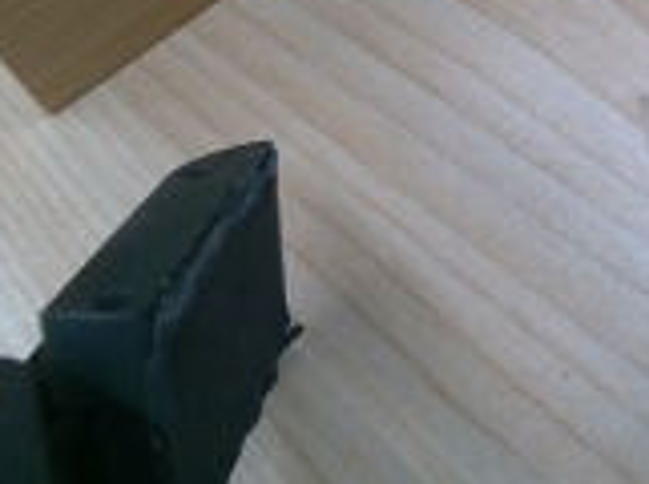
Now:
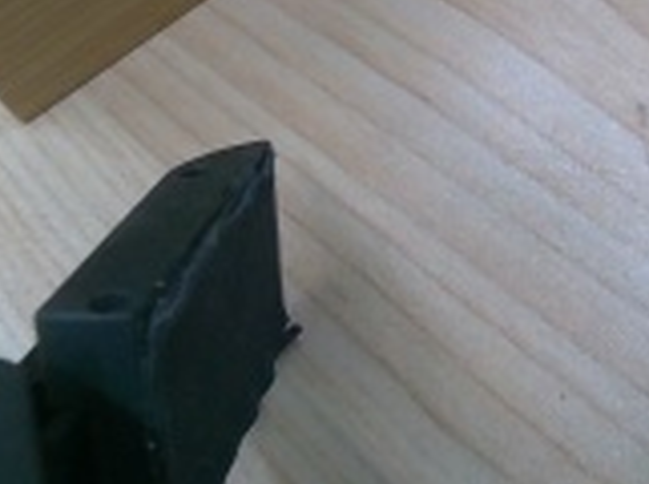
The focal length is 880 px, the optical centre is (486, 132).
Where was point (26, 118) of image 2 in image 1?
[53, 111]
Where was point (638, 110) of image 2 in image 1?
[642, 102]
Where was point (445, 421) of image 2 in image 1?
[453, 398]
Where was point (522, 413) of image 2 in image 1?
[526, 390]
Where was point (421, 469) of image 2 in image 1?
[429, 443]
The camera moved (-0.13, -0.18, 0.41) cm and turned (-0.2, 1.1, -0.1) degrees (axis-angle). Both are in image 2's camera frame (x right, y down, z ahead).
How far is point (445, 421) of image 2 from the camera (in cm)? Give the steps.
Same point in image 1: (453, 398)
Lens distortion: small
Without the rotation = (453, 398) rotated by (0.2, -1.1, 0.1) degrees = (436, 395)
Parallax in y = 395 - 421 = -26 px
Pixels from centre = 395 - 132 = 263 px
Depth = (focal length * move down - pixels from centre * move ahead) / parallax = (880 * (-0.18) - 263 * 0.41) / (-26) = (-158.4 - 107.83) / (-26) = -266.23 / (-26) = 10.2 cm
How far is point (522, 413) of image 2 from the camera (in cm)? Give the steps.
Same point in image 1: (526, 390)
Lens distortion: small
Without the rotation = (526, 390) rotated by (0.2, -1.1, 0.1) degrees = (509, 387)
Parallax in y = 387 - 413 = -26 px
Pixels from centre = 387 - 132 = 255 px
Depth = (focal length * move down - pixels from centre * move ahead) / parallax = (880 * (-0.18) - 255 * 0.41) / (-26) = (-158.4 - 104.55) / (-26) = -262.95 / (-26) = 10.1 cm
